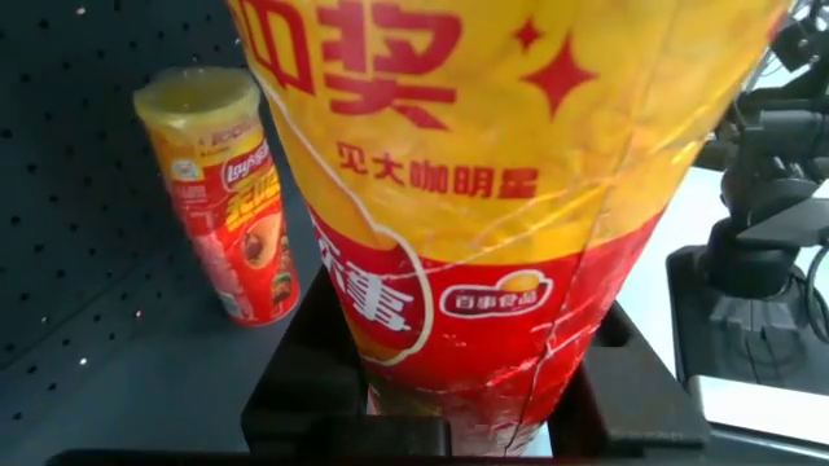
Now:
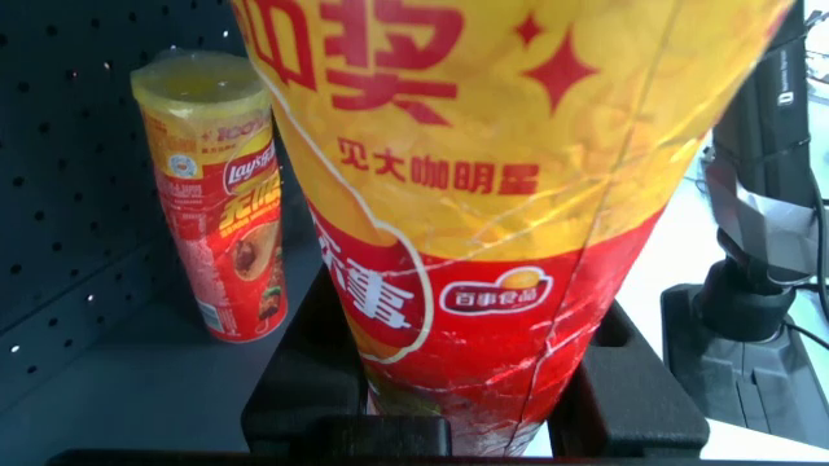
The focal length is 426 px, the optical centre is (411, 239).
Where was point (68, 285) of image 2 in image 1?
[105, 285]
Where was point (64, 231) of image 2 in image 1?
[96, 238]
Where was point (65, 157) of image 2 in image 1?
[90, 173]
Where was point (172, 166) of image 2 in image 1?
[176, 171]
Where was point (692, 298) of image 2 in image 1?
[697, 259]
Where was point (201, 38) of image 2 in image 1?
[195, 55]
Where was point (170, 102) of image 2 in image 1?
[167, 115]
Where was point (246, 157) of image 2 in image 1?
[241, 156]
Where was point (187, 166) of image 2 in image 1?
[189, 170]
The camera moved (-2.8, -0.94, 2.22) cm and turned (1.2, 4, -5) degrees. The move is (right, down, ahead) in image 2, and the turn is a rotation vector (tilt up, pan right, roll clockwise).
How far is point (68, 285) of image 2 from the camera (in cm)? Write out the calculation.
Same point in image 1: (105, 285)
Lens distortion: small
With the camera's turn undone = (105, 285) rotated by (-1.2, -4, 5) degrees = (53, 267)
Shift in y = 267 - 285 = -18 px
Pixels from centre = 267 - 239 = 28 px
Depth = (focal length * move down - pixels from centre * move ahead) / shift = (426 * (-0.94) - 28 * 2.22) / (-18) = (-400.44 - 62.16) / (-18) = -462.6 / (-18) = 25.7 cm
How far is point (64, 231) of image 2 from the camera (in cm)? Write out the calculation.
Same point in image 1: (96, 238)
Lens distortion: small
With the camera's turn undone = (96, 238) rotated by (-1.2, -4, 5) degrees = (49, 217)
Shift in x = 49 - 64 = -15 px
Pixels from centre = 49 - 411 = -362 px
Depth = (focal length * move right - pixels from centre * move ahead) / shift = (426 * (-2.8) - (-362) * 2.22) / (-15) = (-1192.8 - (-803.64)) / (-15) = -389.16 / (-15) = 25.9 cm
